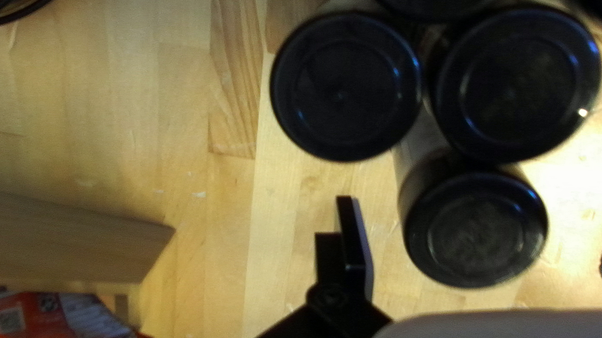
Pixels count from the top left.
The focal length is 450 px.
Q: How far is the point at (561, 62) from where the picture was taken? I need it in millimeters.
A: roughly 120 mm
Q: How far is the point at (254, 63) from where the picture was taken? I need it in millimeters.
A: roughly 236 mm
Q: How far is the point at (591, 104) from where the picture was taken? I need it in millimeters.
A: roughly 123 mm
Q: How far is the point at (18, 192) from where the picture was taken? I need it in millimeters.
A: roughly 288 mm
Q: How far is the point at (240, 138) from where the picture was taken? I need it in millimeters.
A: roughly 254 mm
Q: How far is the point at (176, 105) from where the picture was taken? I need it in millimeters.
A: roughly 251 mm
